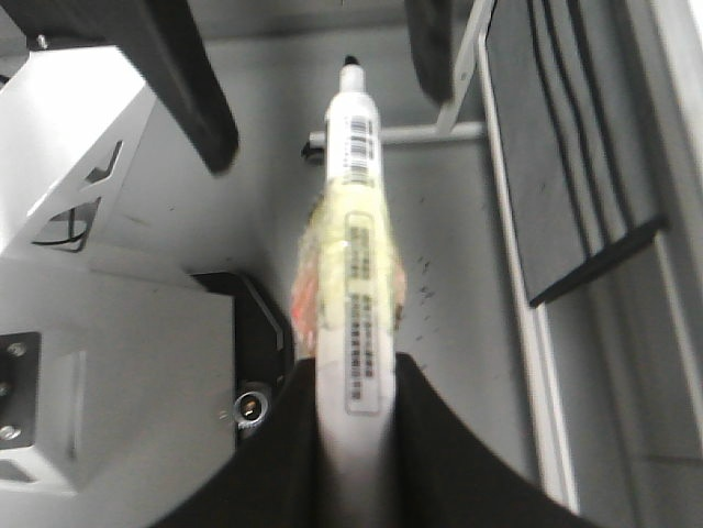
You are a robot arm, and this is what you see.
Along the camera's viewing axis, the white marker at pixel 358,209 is 115 millimetres out.
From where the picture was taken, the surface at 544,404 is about 651 millimetres away.
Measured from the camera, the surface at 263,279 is 1122 millimetres away.
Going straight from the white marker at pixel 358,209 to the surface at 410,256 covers 1027 millimetres.
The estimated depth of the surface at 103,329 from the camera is 573 millimetres.
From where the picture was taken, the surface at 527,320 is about 681 millimetres away.
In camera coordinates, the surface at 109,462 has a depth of 542 millimetres.
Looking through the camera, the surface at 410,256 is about 1136 millimetres away.
